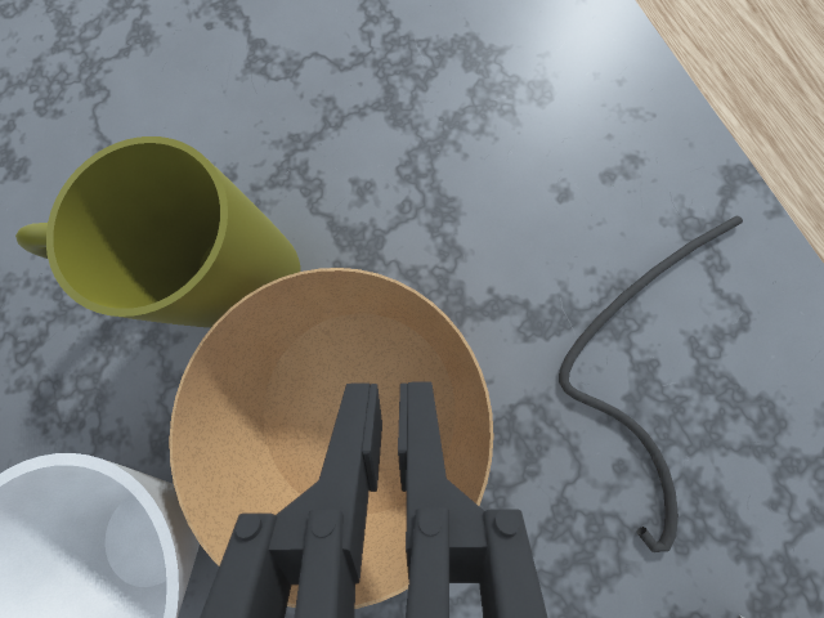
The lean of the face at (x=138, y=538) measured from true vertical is 90°.
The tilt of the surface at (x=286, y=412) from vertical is 90°.
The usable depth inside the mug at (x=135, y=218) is 0.076 m.
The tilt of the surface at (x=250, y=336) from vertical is 8°.
